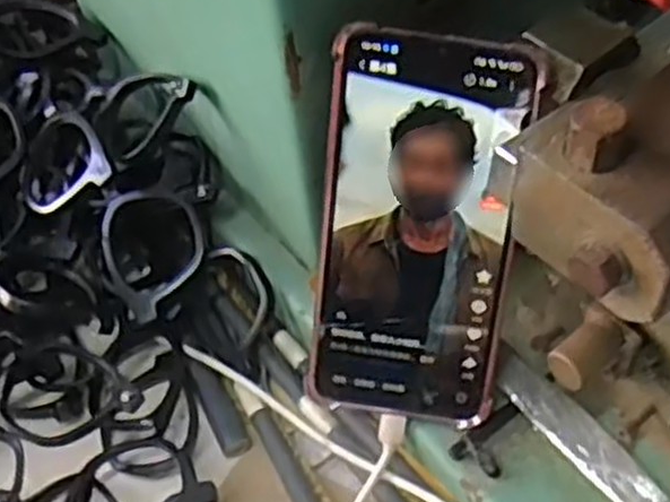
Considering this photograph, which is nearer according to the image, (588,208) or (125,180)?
(588,208)

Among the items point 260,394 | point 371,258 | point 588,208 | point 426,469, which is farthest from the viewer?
point 260,394

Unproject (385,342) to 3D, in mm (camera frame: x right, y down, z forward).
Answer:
(22, 38, 374)

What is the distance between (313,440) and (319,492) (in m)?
0.024

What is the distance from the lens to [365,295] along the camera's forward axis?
1.200ft

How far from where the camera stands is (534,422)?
381 millimetres

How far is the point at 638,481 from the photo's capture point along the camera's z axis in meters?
0.364

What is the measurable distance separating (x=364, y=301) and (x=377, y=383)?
40 millimetres

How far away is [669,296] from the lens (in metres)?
0.277

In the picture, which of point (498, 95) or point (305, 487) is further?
point (305, 487)

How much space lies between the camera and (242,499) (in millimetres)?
423

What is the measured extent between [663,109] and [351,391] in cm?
17.7

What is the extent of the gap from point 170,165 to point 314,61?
0.150 m

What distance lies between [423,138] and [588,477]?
0.160m

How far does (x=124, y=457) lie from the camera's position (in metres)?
0.436

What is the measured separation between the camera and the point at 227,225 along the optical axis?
1.556ft

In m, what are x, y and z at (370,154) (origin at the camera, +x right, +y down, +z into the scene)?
(0.014, -0.037, 0.342)

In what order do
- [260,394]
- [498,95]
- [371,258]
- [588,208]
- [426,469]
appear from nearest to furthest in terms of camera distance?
[588,208], [498,95], [371,258], [426,469], [260,394]

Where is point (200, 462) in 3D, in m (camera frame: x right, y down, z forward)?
(-0.063, 0.101, 0.436)

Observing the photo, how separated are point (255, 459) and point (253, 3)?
218mm

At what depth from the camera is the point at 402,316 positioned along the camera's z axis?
14.46 inches

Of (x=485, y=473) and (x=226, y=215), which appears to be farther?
(x=226, y=215)

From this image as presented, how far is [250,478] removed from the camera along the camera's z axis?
1.404ft
